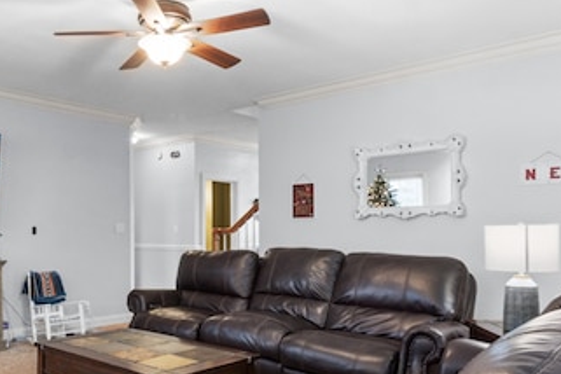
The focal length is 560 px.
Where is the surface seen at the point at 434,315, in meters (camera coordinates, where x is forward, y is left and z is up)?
(3.80, -0.97, -0.85)

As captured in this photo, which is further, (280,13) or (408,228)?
(408,228)

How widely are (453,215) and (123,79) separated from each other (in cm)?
313

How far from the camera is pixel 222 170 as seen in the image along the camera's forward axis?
8811 mm

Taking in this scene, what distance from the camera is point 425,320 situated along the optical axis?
3.77 metres

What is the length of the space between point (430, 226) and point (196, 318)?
7.24 ft

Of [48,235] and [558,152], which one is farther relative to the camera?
[48,235]

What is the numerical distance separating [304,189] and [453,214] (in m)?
1.42

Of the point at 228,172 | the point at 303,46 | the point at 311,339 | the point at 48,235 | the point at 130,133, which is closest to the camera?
the point at 311,339

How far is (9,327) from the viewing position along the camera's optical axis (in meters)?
5.12

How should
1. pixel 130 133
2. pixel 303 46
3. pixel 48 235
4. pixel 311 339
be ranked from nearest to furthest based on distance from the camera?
pixel 311 339, pixel 303 46, pixel 48 235, pixel 130 133

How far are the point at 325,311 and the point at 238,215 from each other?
5.19m

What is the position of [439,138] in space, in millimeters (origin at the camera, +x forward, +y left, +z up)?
(5127, -1293, 377)

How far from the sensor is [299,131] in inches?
231

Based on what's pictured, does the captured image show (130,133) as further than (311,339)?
Yes

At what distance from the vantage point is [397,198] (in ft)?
17.2

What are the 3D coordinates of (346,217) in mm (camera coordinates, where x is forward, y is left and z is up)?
(5494, -595, -307)

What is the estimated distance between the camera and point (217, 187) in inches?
353

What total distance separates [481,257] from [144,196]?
17.5 ft

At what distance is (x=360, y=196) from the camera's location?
5410 mm

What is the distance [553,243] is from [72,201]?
4465 mm

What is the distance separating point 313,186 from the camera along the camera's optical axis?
5.71 m

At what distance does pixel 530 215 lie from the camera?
4714 mm
